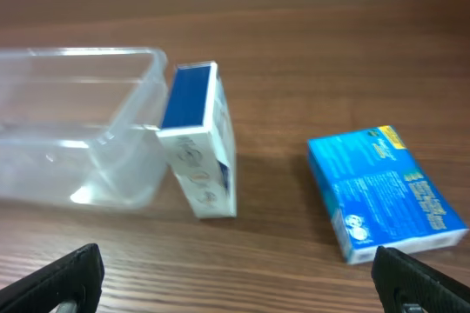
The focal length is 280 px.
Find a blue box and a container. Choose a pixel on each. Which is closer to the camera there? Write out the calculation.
Blue box: pixel (390, 211), depth ≈ 20.7 cm
Container: pixel (67, 103), depth ≈ 34.3 cm
Comparison: 20.7 < 34.3
Answer: blue box
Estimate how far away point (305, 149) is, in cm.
29.9
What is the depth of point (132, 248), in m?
0.24
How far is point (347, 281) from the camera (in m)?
0.21
